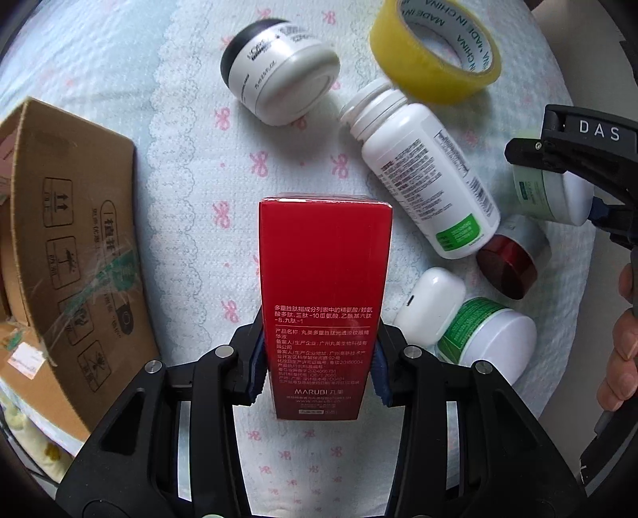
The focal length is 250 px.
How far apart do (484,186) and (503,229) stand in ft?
0.197

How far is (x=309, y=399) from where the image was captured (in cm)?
8.8

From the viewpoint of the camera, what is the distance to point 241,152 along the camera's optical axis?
0.128 meters

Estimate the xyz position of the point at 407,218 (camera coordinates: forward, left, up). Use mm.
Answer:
(145, -55, 16)

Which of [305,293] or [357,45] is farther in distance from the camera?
[357,45]

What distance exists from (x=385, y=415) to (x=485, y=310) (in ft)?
0.385

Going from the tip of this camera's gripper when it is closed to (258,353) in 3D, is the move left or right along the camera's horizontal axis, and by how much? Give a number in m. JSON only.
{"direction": "left", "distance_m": 0.021}

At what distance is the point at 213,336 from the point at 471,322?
172 mm

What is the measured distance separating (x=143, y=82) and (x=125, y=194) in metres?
0.081

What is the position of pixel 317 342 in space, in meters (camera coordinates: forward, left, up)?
(0.080, 0.001, -0.034)

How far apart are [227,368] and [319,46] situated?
0.136 metres

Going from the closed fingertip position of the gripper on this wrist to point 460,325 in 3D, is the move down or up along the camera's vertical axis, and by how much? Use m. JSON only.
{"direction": "down", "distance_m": 0.022}

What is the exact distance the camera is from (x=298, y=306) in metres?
0.076

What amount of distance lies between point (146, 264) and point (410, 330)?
176mm

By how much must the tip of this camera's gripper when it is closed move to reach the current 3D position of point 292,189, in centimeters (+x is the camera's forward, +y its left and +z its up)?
(0.4, 1.4, 6.5)

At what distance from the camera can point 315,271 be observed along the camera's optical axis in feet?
0.241

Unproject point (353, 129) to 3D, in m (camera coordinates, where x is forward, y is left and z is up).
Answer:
(0.116, -0.018, 0.059)

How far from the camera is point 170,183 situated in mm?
126

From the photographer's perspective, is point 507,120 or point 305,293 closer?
point 305,293

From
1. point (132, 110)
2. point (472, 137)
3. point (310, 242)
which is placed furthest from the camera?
point (472, 137)

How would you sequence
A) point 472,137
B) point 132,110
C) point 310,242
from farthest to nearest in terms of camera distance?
1. point 472,137
2. point 132,110
3. point 310,242

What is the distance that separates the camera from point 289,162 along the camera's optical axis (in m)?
0.133

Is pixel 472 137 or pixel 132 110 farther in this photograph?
pixel 472 137

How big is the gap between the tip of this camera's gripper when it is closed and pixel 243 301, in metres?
0.046

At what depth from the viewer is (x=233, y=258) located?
0.136 meters

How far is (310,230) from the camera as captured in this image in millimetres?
70

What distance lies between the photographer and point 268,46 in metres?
0.079
